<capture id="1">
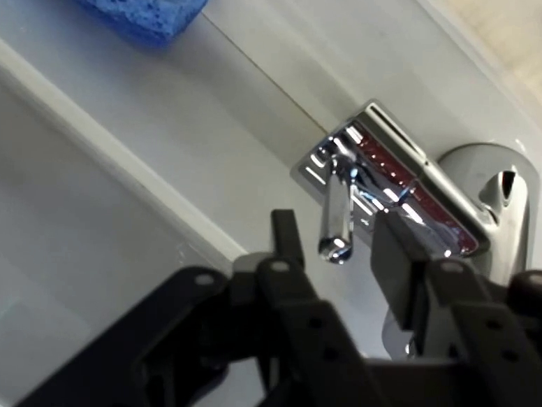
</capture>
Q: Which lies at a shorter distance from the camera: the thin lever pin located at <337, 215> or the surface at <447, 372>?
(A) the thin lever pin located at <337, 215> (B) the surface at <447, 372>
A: (B) the surface at <447, 372>
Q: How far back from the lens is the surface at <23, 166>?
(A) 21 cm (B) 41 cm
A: (A) 21 cm
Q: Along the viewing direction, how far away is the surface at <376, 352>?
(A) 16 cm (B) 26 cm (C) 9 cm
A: (B) 26 cm
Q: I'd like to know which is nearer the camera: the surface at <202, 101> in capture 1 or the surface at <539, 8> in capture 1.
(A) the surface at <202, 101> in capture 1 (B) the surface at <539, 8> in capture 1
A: (A) the surface at <202, 101> in capture 1
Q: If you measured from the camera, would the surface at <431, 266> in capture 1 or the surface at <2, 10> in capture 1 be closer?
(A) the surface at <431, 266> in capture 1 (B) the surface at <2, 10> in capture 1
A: (A) the surface at <431, 266> in capture 1
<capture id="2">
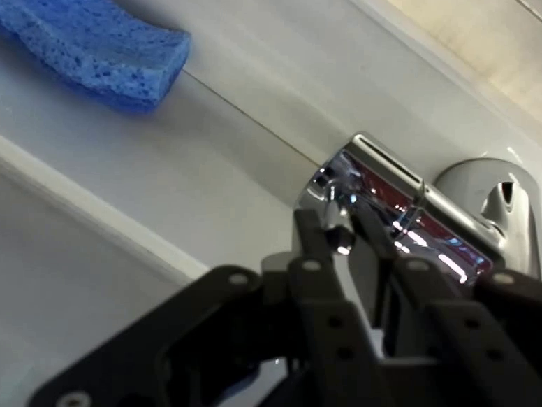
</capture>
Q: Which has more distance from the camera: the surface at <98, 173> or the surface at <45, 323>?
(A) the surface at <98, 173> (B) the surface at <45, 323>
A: (A) the surface at <98, 173>
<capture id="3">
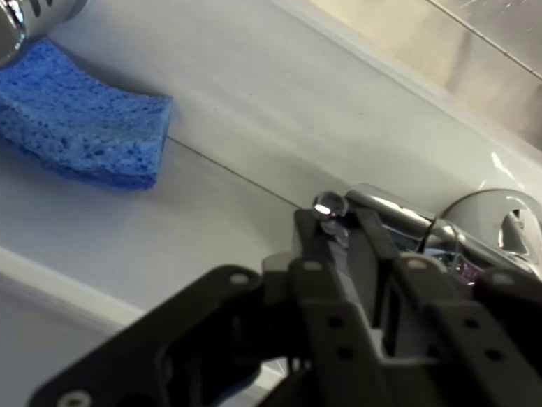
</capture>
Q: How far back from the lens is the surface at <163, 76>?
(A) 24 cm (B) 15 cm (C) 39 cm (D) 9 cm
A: (A) 24 cm
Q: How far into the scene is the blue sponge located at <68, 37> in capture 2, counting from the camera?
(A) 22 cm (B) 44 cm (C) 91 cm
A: (A) 22 cm
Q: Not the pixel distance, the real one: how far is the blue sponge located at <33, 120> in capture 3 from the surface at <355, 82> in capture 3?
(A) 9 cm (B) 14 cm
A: (B) 14 cm
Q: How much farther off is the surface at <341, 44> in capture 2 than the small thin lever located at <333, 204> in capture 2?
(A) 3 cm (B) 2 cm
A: (A) 3 cm
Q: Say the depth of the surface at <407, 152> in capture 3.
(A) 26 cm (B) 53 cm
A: (A) 26 cm
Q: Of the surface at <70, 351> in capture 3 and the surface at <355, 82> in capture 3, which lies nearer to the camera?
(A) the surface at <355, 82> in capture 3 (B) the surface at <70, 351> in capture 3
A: (B) the surface at <70, 351> in capture 3
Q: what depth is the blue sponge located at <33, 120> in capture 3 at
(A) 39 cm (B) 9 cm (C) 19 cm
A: (C) 19 cm
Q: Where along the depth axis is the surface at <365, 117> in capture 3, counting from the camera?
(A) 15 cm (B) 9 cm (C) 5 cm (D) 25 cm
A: (D) 25 cm
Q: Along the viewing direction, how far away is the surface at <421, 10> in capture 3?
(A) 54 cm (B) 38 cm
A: (B) 38 cm
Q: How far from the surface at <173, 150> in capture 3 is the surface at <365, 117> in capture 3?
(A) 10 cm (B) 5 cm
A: (A) 10 cm
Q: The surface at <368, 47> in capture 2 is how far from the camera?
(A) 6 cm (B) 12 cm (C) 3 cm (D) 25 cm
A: (D) 25 cm
